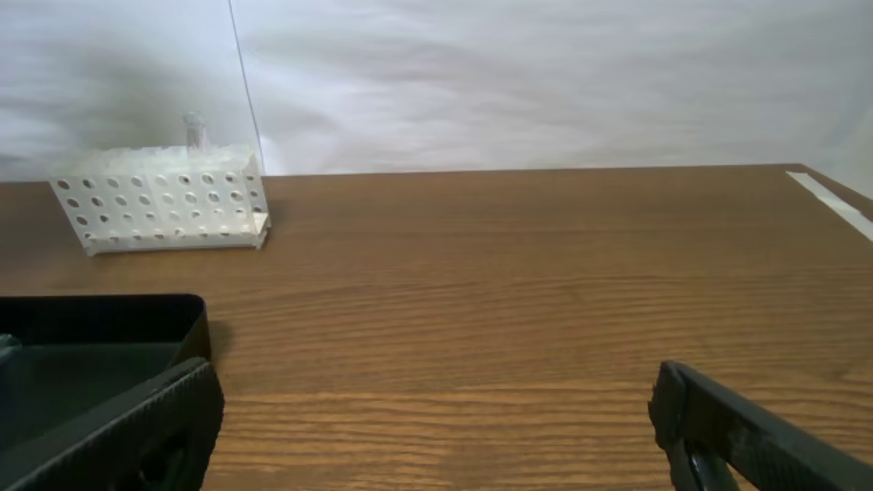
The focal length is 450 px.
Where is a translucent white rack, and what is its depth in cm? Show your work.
Pixel: (171, 197)
Edges: (58, 195), (261, 186)
Span in pixels = √((261 − 58)² + (195 − 186)²) = 203 px
Actual span ≈ 19.4 cm
Depth = focal length × actual span ÷ span in pixels = 450 × 19.4 ÷ 203 = 43.0 cm
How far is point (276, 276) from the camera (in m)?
0.427
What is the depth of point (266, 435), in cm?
28.0
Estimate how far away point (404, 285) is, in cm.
41.1
